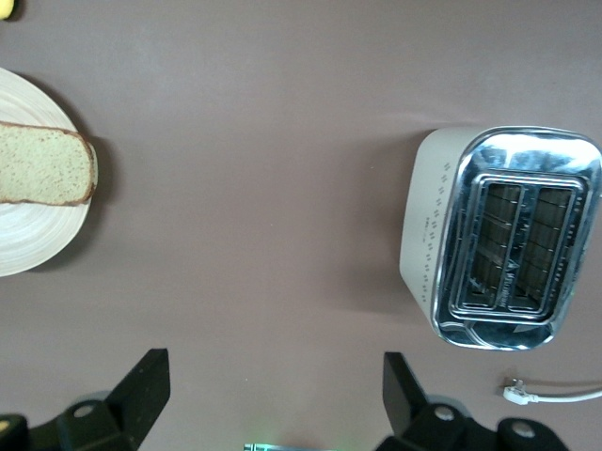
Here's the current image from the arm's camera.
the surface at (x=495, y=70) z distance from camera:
50.3 centimetres.
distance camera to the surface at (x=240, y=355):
62.5 centimetres.
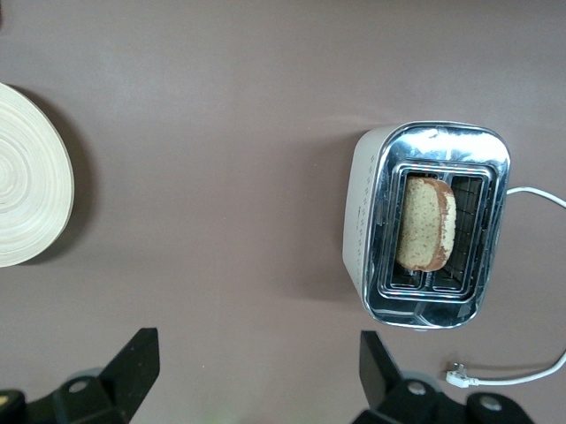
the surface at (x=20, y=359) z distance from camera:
62.8 centimetres.
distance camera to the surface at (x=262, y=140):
55.0 centimetres.
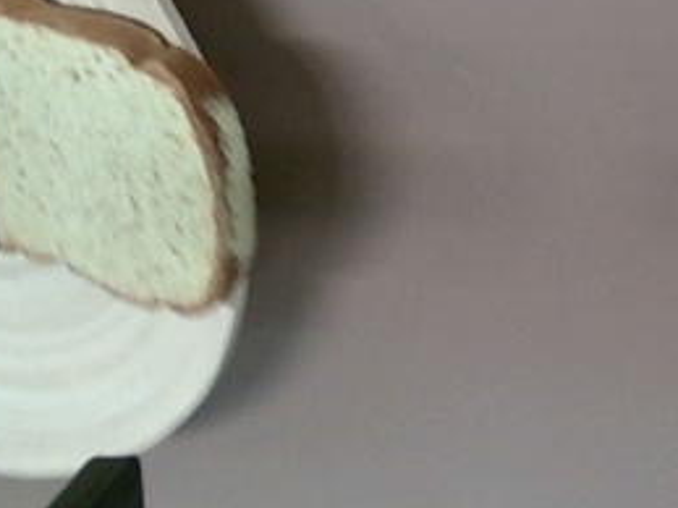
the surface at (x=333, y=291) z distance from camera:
43.1 centimetres.
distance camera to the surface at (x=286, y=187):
41.8 centimetres.
